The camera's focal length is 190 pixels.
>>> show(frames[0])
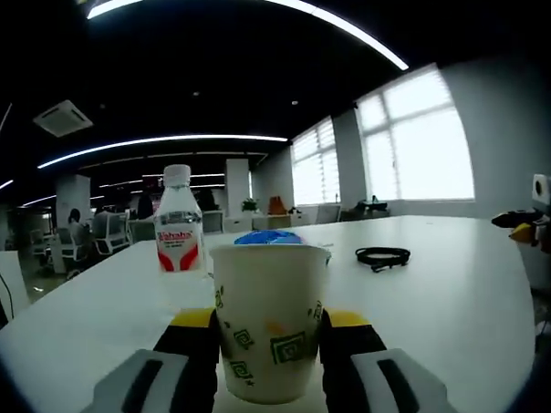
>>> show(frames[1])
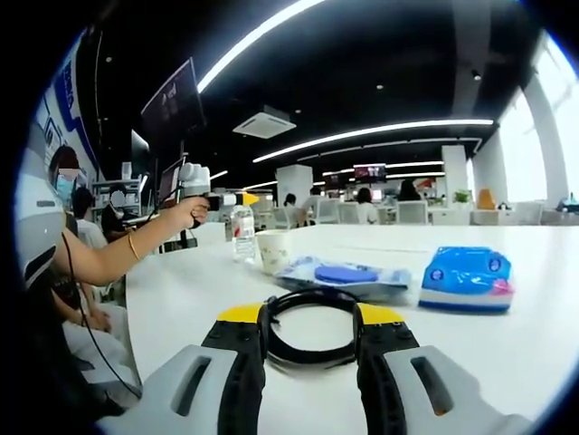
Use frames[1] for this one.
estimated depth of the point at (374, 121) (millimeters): 3698
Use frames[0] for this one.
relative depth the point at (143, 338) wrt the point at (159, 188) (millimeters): -3089
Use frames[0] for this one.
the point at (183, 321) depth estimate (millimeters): 79
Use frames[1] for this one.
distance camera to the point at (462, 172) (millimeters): 4209
